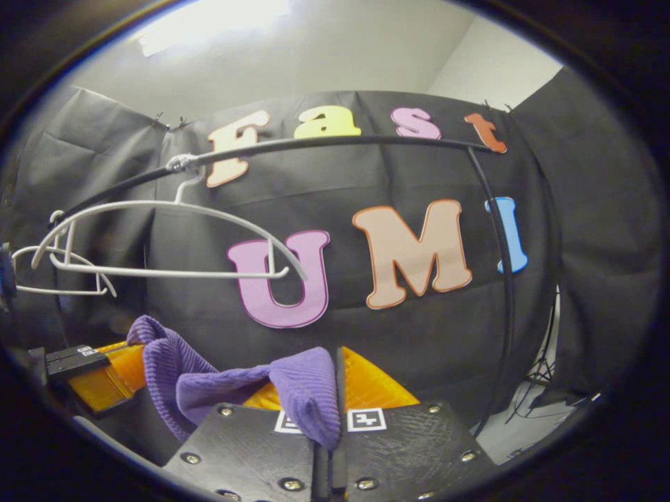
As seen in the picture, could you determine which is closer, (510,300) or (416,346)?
(510,300)

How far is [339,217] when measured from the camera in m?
0.595

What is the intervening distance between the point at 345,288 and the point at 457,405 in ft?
2.023

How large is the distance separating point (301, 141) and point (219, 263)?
490 millimetres

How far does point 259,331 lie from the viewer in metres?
0.558

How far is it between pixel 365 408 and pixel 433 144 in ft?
1.272

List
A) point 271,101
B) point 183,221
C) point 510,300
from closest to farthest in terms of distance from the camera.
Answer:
point 510,300 → point 183,221 → point 271,101

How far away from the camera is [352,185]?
61.6 cm

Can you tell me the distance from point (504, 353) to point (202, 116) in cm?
146.0

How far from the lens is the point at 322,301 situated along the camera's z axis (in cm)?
57.6

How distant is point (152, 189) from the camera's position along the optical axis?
1.862ft

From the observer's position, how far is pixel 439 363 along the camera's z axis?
20.84 inches

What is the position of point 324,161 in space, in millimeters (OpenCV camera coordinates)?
(-32, -317, 641)

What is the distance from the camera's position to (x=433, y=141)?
299 mm

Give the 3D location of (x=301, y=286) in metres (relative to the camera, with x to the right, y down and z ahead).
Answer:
(-0.092, 0.108, 0.590)

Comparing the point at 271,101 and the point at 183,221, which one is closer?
the point at 183,221

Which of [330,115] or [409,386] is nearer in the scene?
[409,386]

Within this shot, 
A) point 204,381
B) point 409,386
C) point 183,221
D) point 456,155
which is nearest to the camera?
point 204,381

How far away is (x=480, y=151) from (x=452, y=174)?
0.362 metres

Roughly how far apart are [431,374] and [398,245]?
0.450 metres

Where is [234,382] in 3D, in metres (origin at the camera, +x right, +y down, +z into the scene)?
(-0.053, 0.079, 0.090)

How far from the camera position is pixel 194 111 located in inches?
29.18

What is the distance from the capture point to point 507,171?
662 millimetres
